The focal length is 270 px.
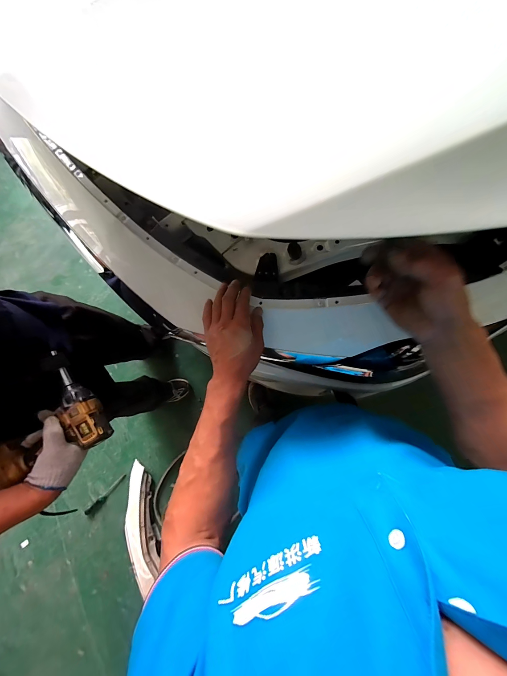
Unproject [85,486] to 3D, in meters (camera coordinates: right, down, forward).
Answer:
(-0.867, 0.768, 1.407)

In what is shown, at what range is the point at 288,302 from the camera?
1.568 ft

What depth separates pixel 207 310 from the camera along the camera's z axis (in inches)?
17.78

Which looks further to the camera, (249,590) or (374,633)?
(249,590)

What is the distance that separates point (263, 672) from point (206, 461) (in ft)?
0.743

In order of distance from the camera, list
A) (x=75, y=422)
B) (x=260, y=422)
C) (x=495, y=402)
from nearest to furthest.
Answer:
(x=495, y=402) → (x=75, y=422) → (x=260, y=422)

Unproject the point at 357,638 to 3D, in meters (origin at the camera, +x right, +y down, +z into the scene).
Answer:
(0.056, 0.163, 0.148)

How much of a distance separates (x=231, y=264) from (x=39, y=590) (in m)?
1.937

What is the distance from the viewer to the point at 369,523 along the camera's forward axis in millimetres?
202

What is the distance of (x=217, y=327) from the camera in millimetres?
415

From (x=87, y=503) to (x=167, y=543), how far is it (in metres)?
1.445

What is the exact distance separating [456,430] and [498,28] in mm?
1535

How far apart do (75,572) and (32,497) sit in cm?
134.5

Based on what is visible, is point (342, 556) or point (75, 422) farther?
point (75, 422)

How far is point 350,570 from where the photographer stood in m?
0.178

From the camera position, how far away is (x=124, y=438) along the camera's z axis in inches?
57.99

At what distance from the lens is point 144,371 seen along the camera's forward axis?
4.881 ft

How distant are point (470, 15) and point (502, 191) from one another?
2.577ft

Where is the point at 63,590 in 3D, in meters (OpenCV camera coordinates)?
(-0.912, 1.213, 1.310)

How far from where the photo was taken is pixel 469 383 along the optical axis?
31.8 cm

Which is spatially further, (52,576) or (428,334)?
(52,576)

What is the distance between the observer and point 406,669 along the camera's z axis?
0.130 metres

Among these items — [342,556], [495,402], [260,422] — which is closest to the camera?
[342,556]
